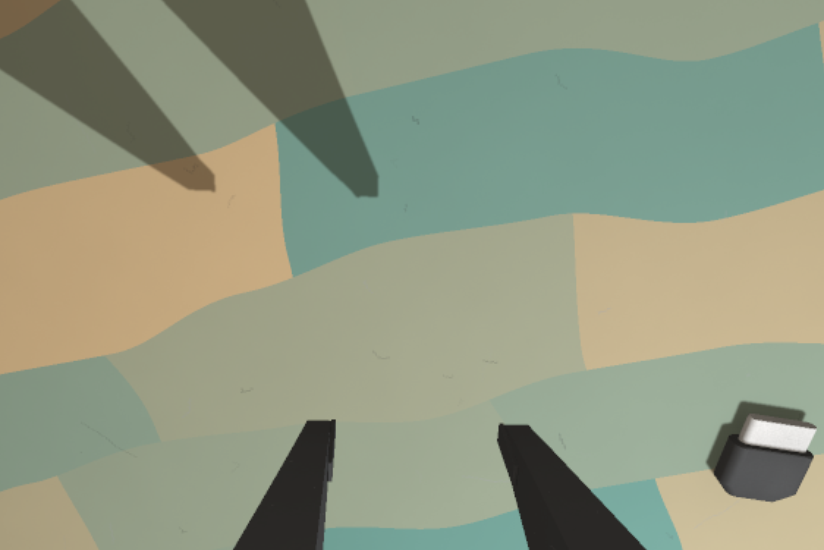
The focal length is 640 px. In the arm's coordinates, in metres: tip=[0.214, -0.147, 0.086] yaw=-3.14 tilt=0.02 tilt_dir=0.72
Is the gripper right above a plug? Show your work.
Plug: at (766, 458)
Spot straight below the gripper: (405, 315)
Gap right in the image ≈ 0.148 m
Gap up in the image ≈ -0.053 m
Image right, in the arm's axes = (cos(yaw), sin(yaw)) = (cos(-3.14), sin(-3.14)) = (-1.000, -0.002)
Image up, in the arm's axes = (-sin(yaw), cos(yaw)) = (0.002, -1.000)
Move = gap right * image right + gap up * image up = 0.148 * (-1.000, -0.002) + (-0.053) * (0.002, -1.000) = (-0.148, 0.053) m
New position = tip + move = (0.214, -0.147) + (-0.148, 0.053) = (0.066, -0.094) m
Length of the move = sqrt((-0.148)^2 + 0.053^2) = 0.157 m
Lined up (within 0.02 m)? 0.157 >= 0.02, so no
